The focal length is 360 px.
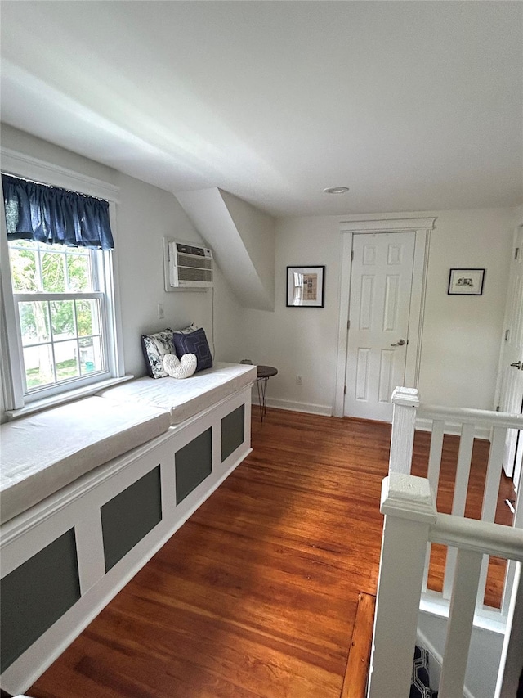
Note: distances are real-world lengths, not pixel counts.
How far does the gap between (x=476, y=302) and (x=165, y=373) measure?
3041 millimetres

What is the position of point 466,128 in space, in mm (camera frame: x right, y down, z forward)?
(960, -1035, 1689)

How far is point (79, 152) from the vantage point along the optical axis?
216 centimetres

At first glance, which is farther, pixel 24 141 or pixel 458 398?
pixel 458 398

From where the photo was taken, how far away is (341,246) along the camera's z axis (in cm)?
395

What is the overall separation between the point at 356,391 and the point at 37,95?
12.1 ft

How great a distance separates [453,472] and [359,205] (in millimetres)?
2514

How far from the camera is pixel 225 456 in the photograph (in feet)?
9.51

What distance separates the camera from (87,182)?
226 cm

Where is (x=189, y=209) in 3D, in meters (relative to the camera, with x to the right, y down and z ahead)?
(-0.64, -1.26, 3.25)

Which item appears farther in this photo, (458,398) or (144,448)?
(458,398)

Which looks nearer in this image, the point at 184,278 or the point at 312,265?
the point at 184,278

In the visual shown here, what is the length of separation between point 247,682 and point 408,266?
11.6 ft

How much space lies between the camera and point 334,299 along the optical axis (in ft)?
13.4

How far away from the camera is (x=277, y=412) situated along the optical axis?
14.3 feet

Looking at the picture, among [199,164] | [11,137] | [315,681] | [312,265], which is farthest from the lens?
[312,265]

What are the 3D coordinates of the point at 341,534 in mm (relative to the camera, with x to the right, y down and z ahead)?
(495, 1152, 2236)

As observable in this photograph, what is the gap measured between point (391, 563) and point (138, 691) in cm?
121

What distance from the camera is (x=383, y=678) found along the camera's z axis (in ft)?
3.07

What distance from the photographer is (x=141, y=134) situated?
1854 millimetres

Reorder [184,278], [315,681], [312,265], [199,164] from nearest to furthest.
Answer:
[315,681], [199,164], [184,278], [312,265]

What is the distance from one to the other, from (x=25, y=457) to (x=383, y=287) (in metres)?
3.47

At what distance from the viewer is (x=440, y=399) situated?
3.81 meters
